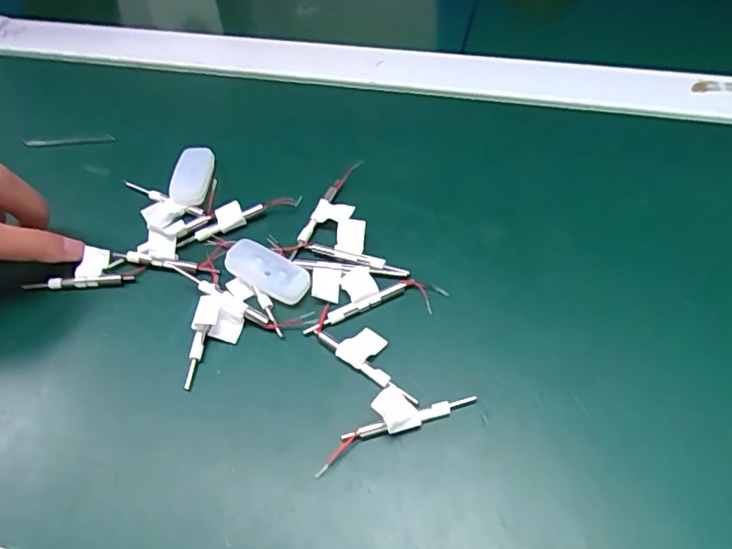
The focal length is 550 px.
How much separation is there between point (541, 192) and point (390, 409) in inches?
6.68

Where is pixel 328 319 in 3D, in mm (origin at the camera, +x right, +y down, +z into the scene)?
(-17, 21, 252)

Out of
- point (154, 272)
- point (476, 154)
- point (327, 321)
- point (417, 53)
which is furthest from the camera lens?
point (417, 53)

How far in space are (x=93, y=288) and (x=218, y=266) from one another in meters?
0.067

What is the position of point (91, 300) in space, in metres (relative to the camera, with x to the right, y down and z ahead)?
(-0.139, 0.013, 0.279)

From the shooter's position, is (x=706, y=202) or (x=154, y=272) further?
(x=706, y=202)

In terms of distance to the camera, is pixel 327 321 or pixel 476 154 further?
pixel 476 154

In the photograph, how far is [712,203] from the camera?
320mm

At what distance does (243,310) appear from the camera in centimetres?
25.5

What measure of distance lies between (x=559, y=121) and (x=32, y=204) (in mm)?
283

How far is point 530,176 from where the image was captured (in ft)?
1.009

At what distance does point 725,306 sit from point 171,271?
343 mm

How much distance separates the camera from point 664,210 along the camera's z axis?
0.325 m

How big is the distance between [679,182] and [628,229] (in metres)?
0.037

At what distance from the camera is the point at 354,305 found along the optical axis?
0.252 metres

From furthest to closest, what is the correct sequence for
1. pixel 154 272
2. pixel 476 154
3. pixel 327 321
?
pixel 476 154, pixel 154 272, pixel 327 321

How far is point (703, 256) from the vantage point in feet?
1.118

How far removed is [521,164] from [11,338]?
281mm

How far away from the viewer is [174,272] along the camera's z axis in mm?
276

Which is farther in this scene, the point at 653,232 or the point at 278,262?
the point at 653,232

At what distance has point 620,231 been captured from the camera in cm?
33.3

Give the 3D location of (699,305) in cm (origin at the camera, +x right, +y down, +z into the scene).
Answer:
(21.9, 2.1, 36.0)

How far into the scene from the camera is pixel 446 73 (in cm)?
40.3
